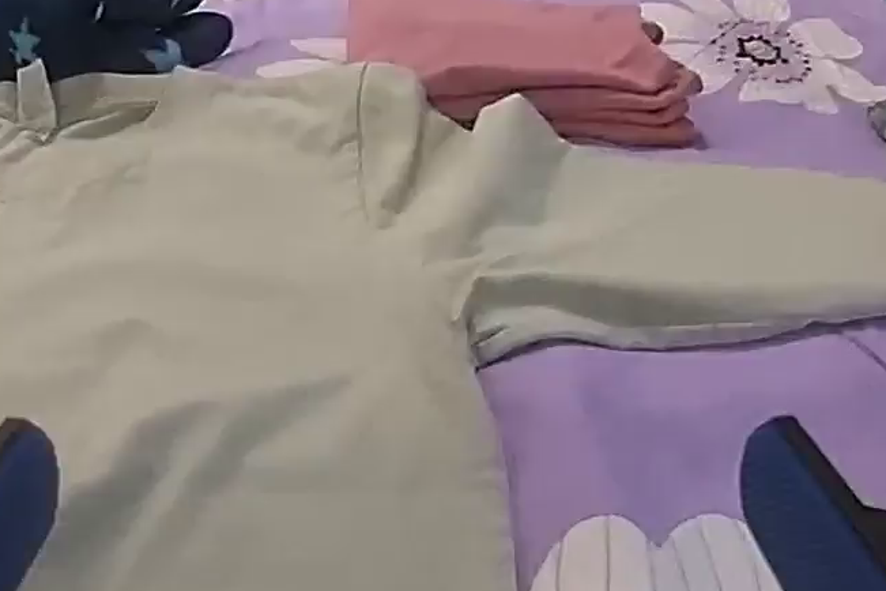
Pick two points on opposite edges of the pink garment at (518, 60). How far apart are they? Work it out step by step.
Real span: about 21.0 cm
Edge pixels: (348, 38), (698, 85)
Apparent span = sqrt((698 - 348)^2 + (85 - 38)^2) = 353 px
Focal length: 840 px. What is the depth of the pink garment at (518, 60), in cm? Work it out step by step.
Depth = focal length * real span / apparent span = 840 * 21.0 / 353 = 50.0 cm
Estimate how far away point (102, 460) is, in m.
0.242
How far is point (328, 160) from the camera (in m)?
0.424
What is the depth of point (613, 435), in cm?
26.0
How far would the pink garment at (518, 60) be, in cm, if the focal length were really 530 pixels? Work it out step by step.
Depth = focal length * real span / apparent span = 530 * 21.0 / 353 = 31.5 cm
